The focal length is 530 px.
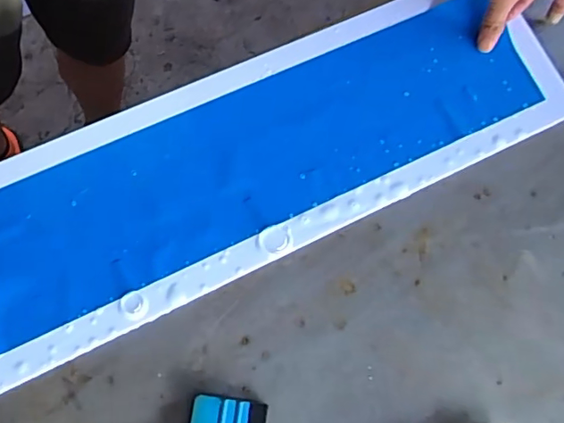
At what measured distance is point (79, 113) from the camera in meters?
1.229

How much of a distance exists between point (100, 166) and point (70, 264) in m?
0.101

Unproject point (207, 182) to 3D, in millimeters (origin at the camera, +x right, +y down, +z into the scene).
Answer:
(-79, -30, 532)

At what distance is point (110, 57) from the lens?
0.767 meters

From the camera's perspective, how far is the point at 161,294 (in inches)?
19.42

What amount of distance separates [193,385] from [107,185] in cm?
20.8

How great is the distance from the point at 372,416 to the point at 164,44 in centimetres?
108.3

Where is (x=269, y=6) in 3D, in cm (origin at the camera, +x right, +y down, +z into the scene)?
(-4.1, -54.5, 140.7)

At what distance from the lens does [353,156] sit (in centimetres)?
57.0

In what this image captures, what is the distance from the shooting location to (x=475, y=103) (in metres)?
0.613

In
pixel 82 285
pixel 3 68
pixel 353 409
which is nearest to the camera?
pixel 82 285

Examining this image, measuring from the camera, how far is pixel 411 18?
2.026ft

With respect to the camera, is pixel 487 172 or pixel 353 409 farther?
pixel 487 172

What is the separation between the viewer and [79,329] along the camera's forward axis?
0.465m

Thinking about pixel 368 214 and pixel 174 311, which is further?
pixel 368 214

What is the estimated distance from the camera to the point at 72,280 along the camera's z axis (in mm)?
472

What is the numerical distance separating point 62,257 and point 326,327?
0.265m

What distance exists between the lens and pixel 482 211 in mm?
611

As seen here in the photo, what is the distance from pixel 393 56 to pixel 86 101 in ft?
1.962

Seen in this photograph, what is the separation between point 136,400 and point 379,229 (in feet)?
0.965

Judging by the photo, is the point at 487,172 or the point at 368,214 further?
the point at 487,172

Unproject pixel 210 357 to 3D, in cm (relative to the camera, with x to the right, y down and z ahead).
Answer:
(-7.1, 13.8, 49.6)

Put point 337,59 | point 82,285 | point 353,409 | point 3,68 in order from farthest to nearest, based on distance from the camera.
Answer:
point 3,68 → point 337,59 → point 353,409 → point 82,285
